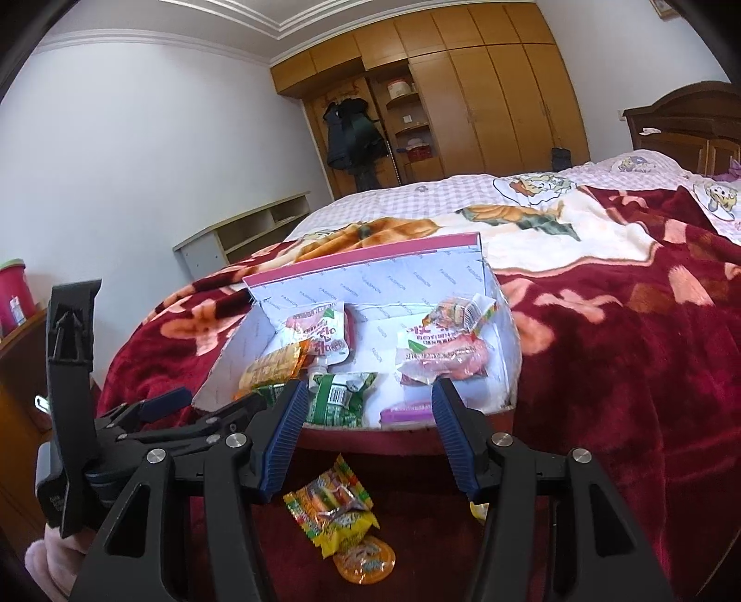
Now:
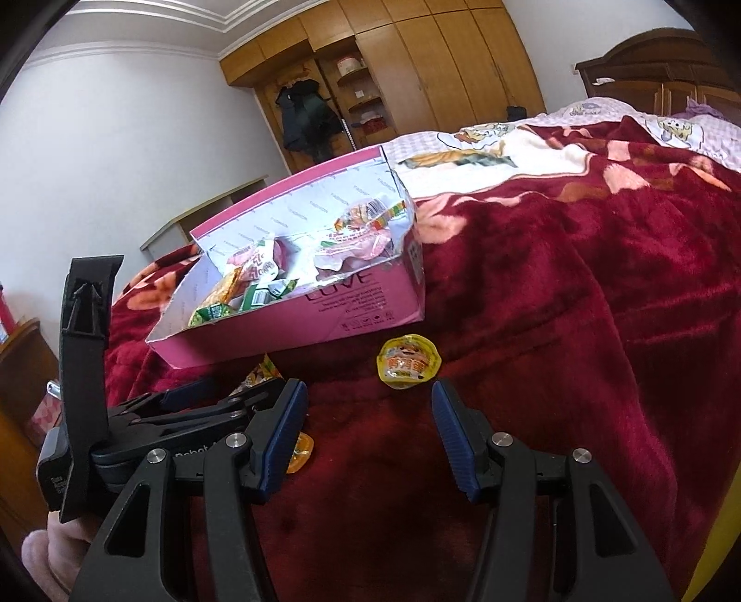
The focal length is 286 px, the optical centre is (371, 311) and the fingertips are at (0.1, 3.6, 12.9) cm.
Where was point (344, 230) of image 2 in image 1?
[431, 327]
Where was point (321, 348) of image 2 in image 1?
[403, 461]
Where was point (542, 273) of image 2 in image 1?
[619, 417]
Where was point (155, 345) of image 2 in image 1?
[199, 409]
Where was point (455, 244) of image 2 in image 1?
[543, 362]
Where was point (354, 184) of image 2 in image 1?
[441, 267]
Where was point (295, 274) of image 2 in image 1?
[368, 360]
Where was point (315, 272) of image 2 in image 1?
[396, 372]
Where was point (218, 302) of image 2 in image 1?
[282, 381]
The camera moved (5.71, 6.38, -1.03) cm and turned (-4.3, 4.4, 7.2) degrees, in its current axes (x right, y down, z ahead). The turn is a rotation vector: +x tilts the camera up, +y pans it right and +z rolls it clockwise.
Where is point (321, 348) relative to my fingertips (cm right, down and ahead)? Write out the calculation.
In image 1: (403, 461)
Lens distortion: too large to triangulate
Depth ≈ 20.5 cm
Right of the camera = (x − centre x) × depth ÷ focal length = (321 − 371) × 20.5 ÷ 286 = -3.6 cm
Down from the camera = (y − centre y) × depth ÷ focal length = (348 − 311) × 20.5 ÷ 286 = 2.7 cm
From the fingertips = (right, down, depth) − fingertips = (-3.6, 2.7, 20.5) − (0.1, 3.6, 12.9) = (-3.7, -0.9, 7.6) cm
Is that point where the fingertips would close? no
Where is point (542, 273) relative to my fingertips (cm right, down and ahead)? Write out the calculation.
In image 1: (619, 417)
Lens distortion: too large to triangulate
Depth ≈ 15.4 cm
Right of the camera ≈ 10.6 cm
Down from the camera ≈ -2.3 cm
From the fingertips = (right, down, depth) − fingertips = (10.6, -2.3, 15.4) − (0.1, 3.6, 12.9) = (10.5, -5.9, 2.5) cm
Is that point where the fingertips would close? no
